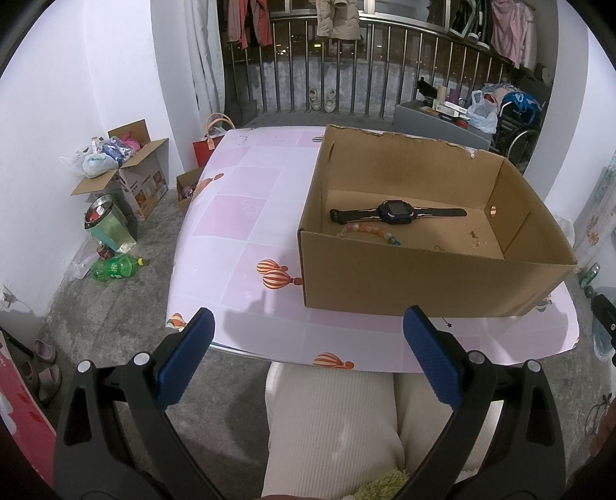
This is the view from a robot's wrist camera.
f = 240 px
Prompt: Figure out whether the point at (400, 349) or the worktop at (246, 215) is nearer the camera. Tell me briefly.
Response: The point at (400, 349) is closest.

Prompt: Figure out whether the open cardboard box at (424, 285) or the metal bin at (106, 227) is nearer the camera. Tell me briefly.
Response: The open cardboard box is closest.

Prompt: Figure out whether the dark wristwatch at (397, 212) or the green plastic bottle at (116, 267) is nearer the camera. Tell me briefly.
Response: The dark wristwatch is closest.

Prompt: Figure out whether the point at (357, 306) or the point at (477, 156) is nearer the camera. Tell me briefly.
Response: The point at (357, 306) is closest.

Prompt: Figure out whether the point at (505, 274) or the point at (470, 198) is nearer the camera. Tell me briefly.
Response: The point at (505, 274) is closest.

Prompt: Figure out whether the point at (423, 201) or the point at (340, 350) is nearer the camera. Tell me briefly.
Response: The point at (340, 350) is closest.

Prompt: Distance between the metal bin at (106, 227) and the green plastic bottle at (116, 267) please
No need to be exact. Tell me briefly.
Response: It comes to 20 cm.

